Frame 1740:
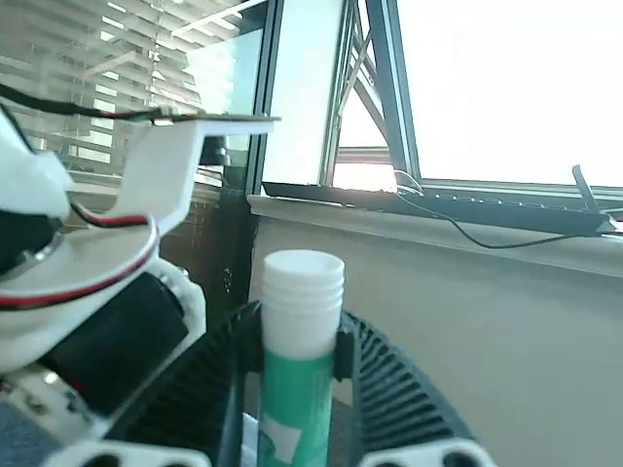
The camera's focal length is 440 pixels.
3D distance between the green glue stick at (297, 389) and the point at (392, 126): 0.850 metres
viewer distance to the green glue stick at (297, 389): 0.111 metres
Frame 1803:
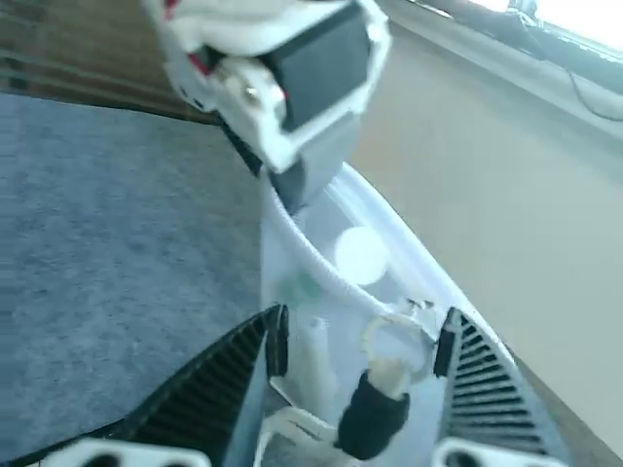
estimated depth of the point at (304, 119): 0.120 metres
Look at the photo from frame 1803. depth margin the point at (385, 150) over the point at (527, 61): 0.192 metres
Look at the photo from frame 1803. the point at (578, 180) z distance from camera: 0.425 metres
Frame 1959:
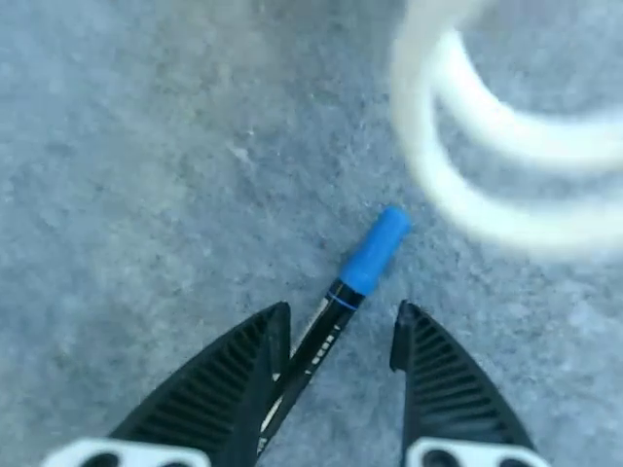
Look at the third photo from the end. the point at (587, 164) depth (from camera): 0.667 metres
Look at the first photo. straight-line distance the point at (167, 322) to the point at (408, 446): 0.072 metres
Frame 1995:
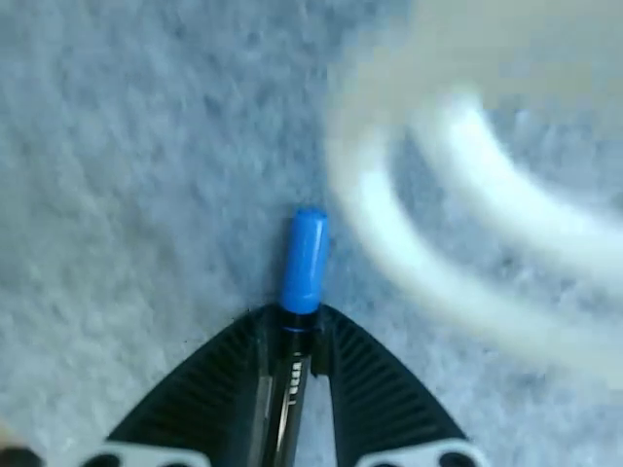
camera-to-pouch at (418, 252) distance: 0.110 metres
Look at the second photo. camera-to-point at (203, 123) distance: 0.660 metres
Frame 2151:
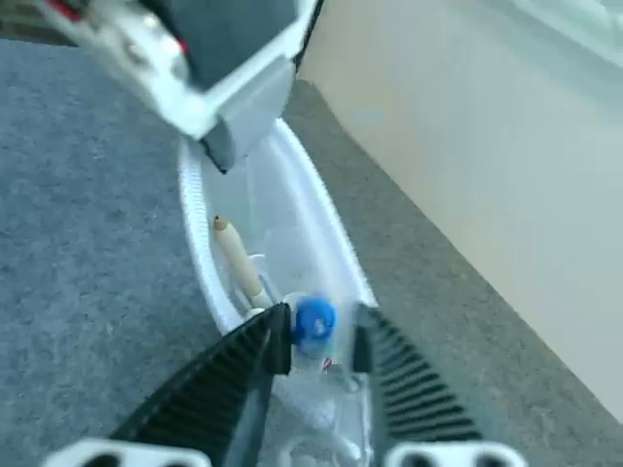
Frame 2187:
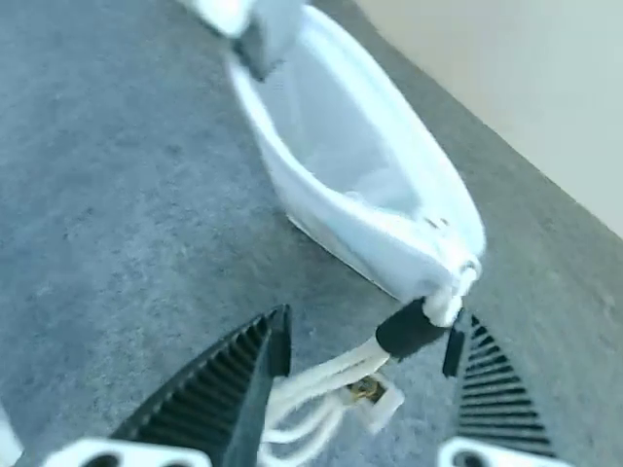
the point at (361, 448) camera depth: 0.249 metres
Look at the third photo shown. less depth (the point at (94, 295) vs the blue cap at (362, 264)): the blue cap at (362, 264)
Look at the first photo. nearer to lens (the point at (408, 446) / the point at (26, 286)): the point at (408, 446)
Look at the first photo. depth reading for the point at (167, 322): 0.119 metres
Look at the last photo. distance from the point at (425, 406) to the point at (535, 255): 0.191 metres
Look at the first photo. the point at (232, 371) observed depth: 0.097 metres
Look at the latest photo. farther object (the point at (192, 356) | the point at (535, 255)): the point at (535, 255)
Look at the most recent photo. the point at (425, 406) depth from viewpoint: 0.273 metres
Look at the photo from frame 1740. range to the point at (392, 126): 0.907 metres
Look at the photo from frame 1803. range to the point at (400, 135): 0.590 metres
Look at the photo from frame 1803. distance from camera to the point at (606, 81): 0.368 metres
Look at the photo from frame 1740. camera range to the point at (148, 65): 0.647 metres
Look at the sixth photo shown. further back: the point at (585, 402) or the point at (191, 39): the point at (191, 39)
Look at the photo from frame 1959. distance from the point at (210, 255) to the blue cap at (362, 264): 0.051 metres
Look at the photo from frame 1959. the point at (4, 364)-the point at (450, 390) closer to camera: the point at (450, 390)
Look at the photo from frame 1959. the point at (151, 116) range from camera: 0.152 metres
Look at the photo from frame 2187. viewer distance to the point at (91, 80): 0.401 metres
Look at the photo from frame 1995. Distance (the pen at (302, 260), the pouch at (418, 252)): 0.029 metres
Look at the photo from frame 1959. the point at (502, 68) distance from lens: 0.127 metres
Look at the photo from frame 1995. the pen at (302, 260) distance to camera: 0.106 metres
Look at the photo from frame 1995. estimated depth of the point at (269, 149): 0.101 metres
